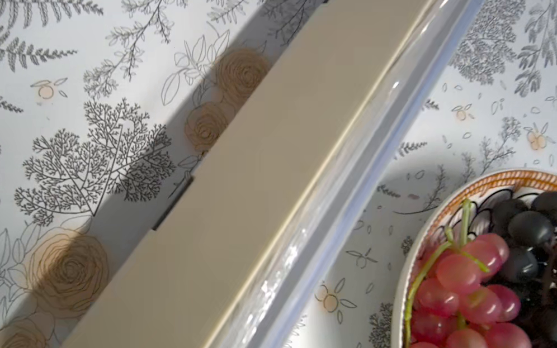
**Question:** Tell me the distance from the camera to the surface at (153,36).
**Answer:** The z-distance from the camera to the surface at (153,36) is 21.8 cm.

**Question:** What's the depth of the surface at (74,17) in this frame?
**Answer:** The estimated depth of the surface at (74,17) from the camera is 20.0 cm.

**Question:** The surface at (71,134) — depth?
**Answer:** The picture puts the surface at (71,134) at a depth of 18.5 cm.

